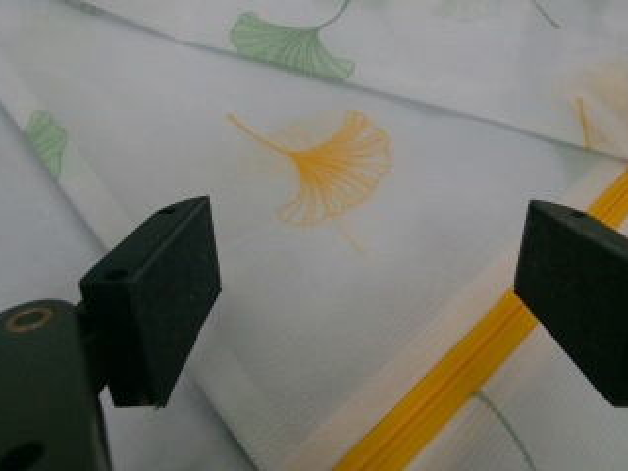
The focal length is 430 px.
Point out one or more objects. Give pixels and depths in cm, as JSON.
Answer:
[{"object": "white cloth", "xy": [395, 244], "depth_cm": 13.6}]

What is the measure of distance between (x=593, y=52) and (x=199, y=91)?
173 mm

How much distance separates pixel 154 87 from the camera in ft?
0.542

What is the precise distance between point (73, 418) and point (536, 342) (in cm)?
11.7

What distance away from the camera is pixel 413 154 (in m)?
0.154

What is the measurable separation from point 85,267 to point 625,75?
224 millimetres

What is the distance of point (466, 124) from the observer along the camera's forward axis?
161mm

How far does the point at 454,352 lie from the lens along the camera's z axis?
0.119 m

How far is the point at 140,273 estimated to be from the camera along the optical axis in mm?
70

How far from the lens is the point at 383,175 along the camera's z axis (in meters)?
0.149

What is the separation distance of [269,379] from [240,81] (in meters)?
0.113

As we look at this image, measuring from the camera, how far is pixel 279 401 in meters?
0.112

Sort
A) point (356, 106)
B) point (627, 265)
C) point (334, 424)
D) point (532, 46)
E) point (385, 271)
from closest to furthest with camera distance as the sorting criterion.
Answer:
point (627, 265)
point (334, 424)
point (385, 271)
point (356, 106)
point (532, 46)

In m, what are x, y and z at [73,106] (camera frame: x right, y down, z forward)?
(-0.087, -0.047, 0.159)

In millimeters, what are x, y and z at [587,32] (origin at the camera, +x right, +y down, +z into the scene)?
(128, -95, 190)

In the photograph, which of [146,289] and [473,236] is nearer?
[146,289]

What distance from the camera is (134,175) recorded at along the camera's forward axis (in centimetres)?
14.6

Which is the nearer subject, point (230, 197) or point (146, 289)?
point (146, 289)
